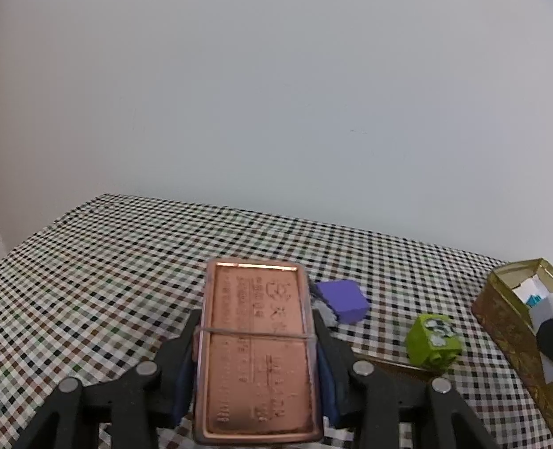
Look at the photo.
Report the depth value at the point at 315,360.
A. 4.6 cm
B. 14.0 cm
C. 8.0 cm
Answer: C
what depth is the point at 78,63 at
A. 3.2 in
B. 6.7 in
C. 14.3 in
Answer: C
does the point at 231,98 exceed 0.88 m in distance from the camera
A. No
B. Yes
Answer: A
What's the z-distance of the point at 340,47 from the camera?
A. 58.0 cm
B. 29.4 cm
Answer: B
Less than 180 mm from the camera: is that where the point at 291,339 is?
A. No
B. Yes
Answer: B
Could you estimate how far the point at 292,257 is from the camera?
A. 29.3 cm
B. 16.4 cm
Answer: A
